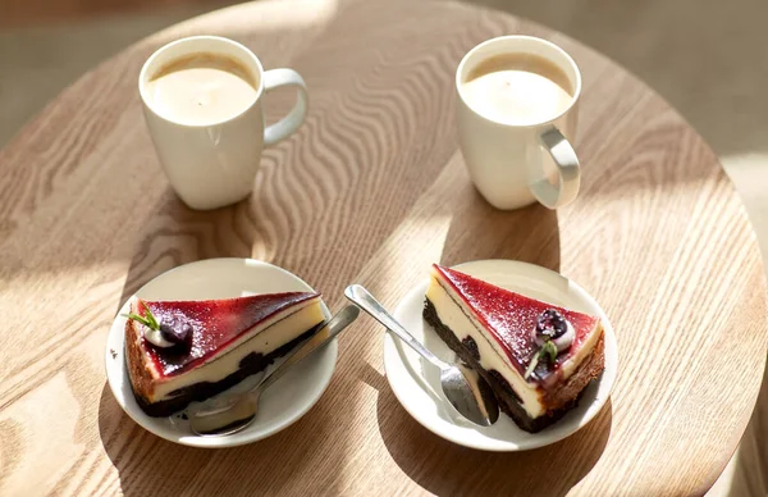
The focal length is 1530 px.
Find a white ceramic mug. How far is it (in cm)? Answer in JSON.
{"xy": [218, 142], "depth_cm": 101.4}
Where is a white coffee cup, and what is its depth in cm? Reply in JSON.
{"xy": [519, 145], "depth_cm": 100.9}
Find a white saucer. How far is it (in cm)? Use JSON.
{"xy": [428, 378], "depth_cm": 96.0}
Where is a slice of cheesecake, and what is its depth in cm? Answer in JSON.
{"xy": [210, 343], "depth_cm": 94.7}
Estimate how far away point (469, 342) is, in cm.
97.6
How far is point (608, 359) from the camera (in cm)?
95.1
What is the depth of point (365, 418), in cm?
95.2
